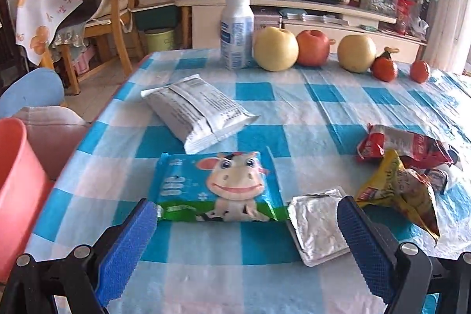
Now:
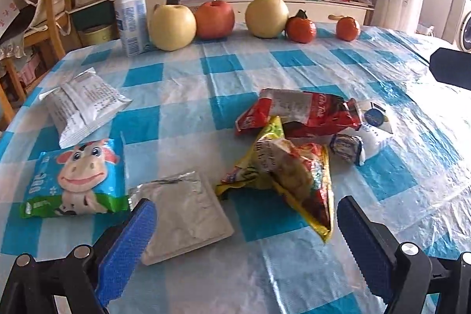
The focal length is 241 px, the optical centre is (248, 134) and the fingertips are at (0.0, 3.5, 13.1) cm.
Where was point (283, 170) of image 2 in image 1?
[412, 193]
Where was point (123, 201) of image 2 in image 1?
[284, 211]
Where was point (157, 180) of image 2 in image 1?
[309, 194]
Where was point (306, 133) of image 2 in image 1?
[413, 165]
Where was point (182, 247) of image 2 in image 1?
[336, 251]
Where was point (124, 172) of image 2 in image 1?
[278, 185]
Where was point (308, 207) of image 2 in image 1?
[425, 219]
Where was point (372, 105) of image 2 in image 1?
[449, 147]
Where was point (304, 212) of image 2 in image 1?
[422, 223]
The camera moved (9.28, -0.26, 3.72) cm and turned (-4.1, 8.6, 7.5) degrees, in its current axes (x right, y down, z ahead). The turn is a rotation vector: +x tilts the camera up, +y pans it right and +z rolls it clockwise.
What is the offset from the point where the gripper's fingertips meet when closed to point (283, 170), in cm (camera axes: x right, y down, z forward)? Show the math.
Match in image 1: (412, 193)
Lens distortion: too large to triangulate
Depth ≈ 14.4 cm
Right of the camera = (x - centre x) × depth / focal length = (283 - 248) × 14.4 / 241 = 2.1 cm
Down from the camera = (y - centre y) × depth / focal length = (170 - 134) × 14.4 / 241 = 2.2 cm
Offset = (right, down, depth) - fingertips = (2.1, 2.2, 14.4) - (0.0, 3.5, 13.1) = (2.1, -1.3, 1.3) cm
Between the fingers? no
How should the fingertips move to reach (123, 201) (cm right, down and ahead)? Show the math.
Match in image 1: (284, 211)
Lens distortion: too large to triangulate
Depth ≈ 14.6 cm
Right of the camera ≈ -8.6 cm
Down from the camera ≈ 4.6 cm
Offset = (right, down, depth) - fingertips = (-8.6, 4.6, 14.6) - (0.0, 3.5, 13.1) = (-8.6, 1.1, 1.5) cm
Between the fingers? no
